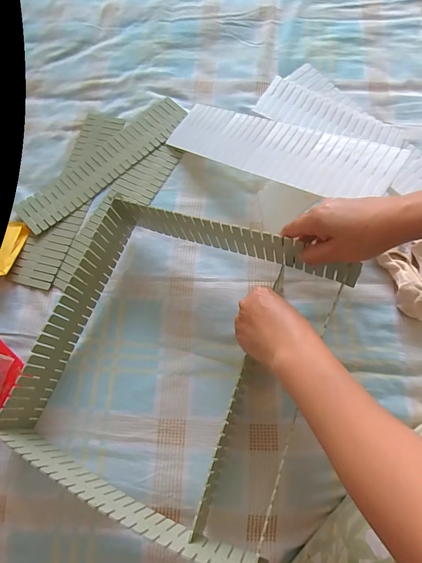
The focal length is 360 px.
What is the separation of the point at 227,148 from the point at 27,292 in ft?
1.16

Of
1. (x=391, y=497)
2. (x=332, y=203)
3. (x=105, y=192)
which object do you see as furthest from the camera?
(x=105, y=192)

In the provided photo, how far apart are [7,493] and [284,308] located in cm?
38.5

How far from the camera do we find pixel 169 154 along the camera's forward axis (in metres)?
0.58

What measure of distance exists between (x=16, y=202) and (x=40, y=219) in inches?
2.29

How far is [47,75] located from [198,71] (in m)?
0.27

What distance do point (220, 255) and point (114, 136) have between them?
0.28m

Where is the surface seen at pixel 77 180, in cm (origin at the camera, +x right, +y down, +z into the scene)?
(-21.2, -16.1, 56.9)

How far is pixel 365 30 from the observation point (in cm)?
66.7

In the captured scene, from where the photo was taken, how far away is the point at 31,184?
0.58 m

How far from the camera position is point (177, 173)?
0.57 m

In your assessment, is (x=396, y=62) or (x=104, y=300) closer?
(x=104, y=300)

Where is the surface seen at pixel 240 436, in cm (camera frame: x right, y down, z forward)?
(3.5, 18.5, 42.7)

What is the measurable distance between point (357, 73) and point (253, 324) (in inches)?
21.25

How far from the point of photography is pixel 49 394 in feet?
1.48

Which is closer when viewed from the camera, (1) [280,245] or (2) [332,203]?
(2) [332,203]

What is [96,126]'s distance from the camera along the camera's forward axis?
60.3 centimetres

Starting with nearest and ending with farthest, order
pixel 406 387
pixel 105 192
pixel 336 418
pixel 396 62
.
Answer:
1. pixel 336 418
2. pixel 406 387
3. pixel 105 192
4. pixel 396 62

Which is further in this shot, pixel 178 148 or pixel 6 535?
pixel 178 148

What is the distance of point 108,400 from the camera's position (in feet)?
1.45

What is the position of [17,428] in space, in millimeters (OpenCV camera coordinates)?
(-224, 170, 415)

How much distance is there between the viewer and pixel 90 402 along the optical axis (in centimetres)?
44.0

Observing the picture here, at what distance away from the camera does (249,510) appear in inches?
15.73
